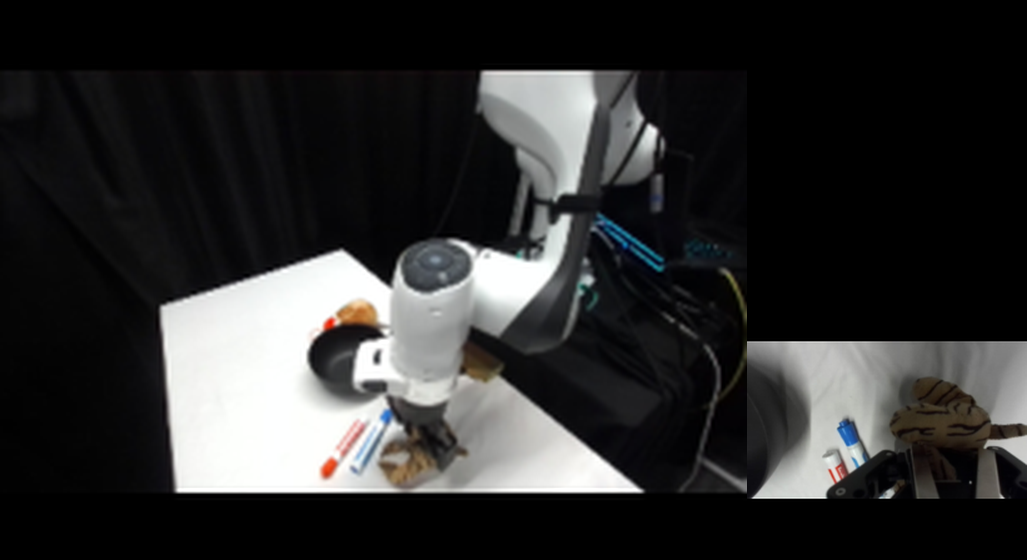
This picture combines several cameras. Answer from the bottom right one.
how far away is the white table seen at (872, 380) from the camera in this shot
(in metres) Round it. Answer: 0.17
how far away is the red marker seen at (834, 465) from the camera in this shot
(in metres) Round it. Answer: 0.18
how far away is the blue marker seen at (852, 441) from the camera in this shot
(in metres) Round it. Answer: 0.17
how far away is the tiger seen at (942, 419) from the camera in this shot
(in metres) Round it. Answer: 0.11
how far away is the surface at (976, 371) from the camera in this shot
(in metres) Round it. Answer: 0.16
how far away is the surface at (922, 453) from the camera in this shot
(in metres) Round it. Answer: 0.11
